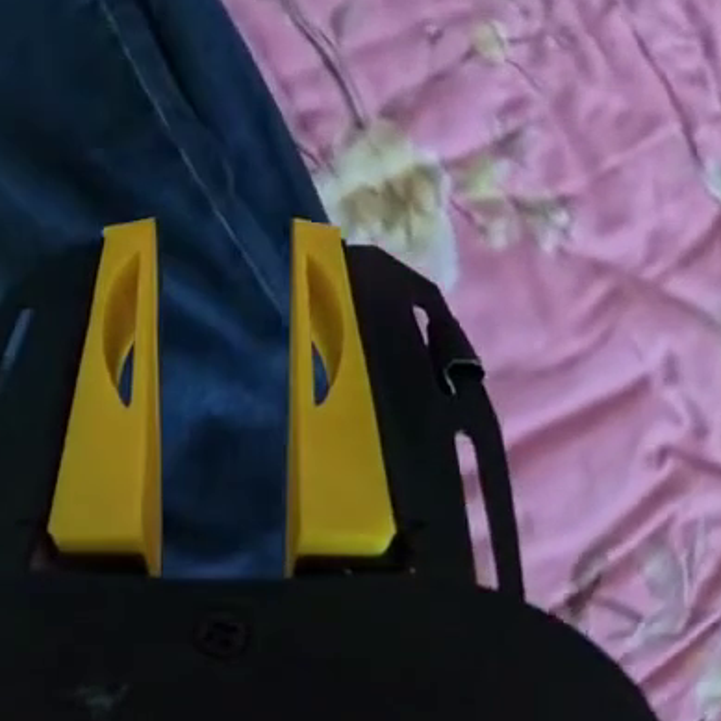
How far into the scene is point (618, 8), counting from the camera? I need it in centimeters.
It's 33.8 cm away.

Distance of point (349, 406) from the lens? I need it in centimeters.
Roughly 8.2 cm.

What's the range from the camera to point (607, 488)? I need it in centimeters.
Approximately 32.3 cm.

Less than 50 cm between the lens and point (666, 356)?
Yes

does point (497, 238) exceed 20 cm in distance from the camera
Yes

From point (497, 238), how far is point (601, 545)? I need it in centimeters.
About 20.6 cm apart.

